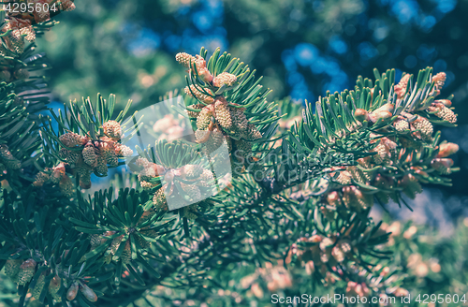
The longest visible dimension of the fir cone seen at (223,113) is 0.012 m.
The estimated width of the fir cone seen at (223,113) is 0.006 m.
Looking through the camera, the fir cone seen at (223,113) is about 0.159 m away.
